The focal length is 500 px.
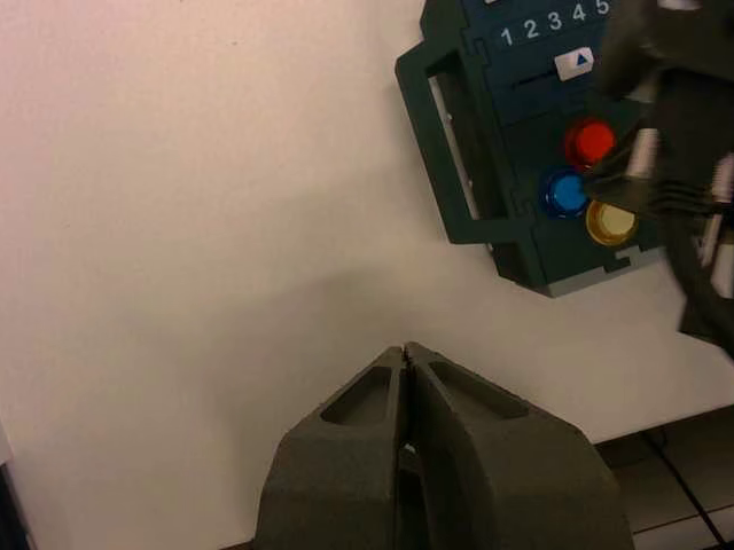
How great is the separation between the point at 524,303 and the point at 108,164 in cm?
34.7

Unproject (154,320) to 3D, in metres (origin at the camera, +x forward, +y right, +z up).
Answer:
(0.400, -0.171, -0.037)

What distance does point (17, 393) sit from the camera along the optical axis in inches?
15.97

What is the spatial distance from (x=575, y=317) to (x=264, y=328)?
0.252 meters

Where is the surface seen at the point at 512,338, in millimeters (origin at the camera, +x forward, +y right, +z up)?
(402, 118, -52)

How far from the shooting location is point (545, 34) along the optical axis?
0.296m

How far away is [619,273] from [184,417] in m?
0.346

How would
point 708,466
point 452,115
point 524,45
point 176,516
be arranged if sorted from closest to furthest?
1. point 524,45
2. point 452,115
3. point 176,516
4. point 708,466

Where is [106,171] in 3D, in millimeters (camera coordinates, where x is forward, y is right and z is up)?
(388, -203, 81)

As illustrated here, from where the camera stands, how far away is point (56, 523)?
0.416 m

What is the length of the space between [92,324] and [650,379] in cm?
45.9

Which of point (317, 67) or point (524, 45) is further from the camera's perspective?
point (317, 67)

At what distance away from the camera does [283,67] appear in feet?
1.253

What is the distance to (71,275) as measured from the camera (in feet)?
1.299

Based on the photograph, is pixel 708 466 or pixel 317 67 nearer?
pixel 317 67

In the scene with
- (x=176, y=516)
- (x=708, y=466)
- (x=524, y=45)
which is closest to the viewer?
(x=524, y=45)

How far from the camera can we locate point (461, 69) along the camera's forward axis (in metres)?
0.303

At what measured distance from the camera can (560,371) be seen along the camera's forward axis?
1.329 feet

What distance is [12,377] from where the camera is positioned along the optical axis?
0.404 m

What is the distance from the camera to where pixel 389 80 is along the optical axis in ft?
1.257

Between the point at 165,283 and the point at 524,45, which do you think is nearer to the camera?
the point at 524,45

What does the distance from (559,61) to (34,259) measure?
1.335 feet

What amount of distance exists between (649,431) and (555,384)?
0.640ft
